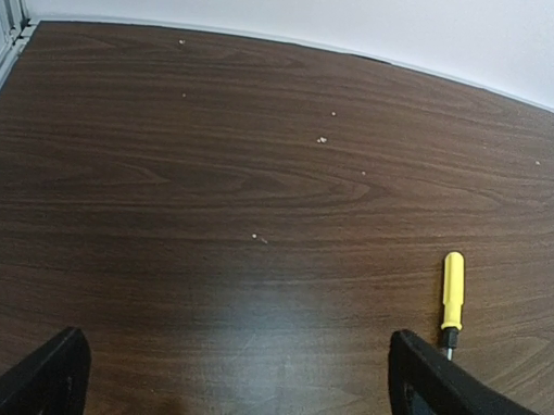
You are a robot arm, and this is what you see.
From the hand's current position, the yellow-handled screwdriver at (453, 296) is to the right.
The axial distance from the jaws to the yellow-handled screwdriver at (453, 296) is 14.6 centimetres.
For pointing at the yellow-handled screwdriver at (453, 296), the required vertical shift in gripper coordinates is down.
